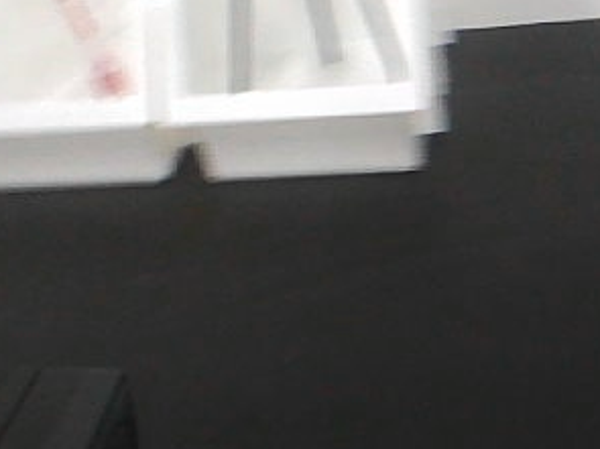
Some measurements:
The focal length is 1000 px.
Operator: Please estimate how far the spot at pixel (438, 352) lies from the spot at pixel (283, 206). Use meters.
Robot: 0.150 meters
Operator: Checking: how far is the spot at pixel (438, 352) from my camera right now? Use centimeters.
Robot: 47.9 centimeters
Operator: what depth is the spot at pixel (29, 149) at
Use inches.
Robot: 25.2 inches
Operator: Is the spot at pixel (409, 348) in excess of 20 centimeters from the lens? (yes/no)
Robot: yes
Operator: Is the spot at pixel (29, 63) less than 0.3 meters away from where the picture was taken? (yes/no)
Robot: no
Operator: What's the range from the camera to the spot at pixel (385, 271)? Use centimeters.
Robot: 53.5 centimeters
